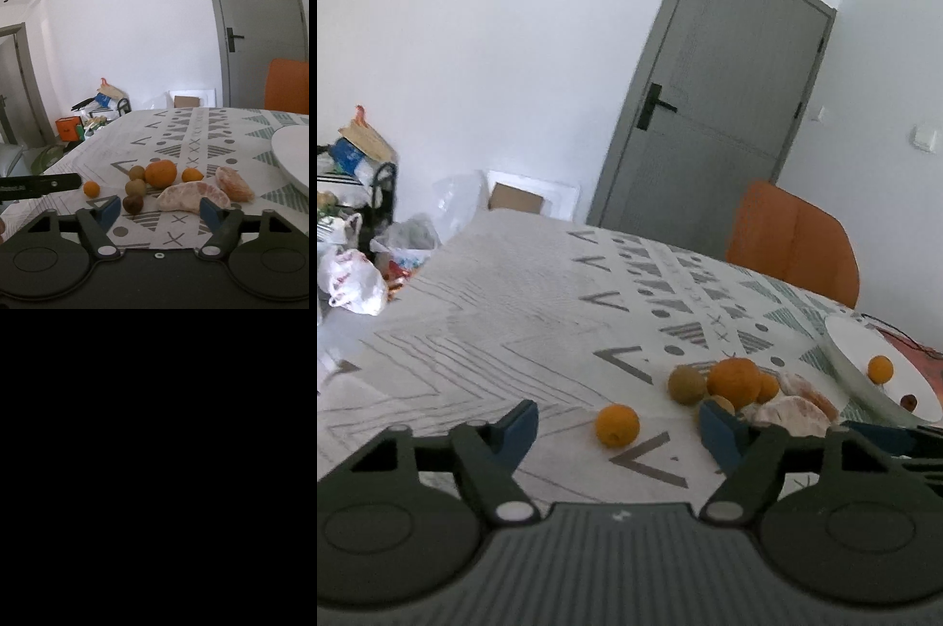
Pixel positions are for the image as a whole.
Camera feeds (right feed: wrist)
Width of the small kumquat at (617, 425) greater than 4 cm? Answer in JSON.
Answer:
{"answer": false}
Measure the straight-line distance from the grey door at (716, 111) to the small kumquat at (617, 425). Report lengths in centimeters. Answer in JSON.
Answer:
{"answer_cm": 167.0}
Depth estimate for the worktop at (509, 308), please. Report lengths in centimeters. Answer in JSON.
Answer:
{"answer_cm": 26.0}
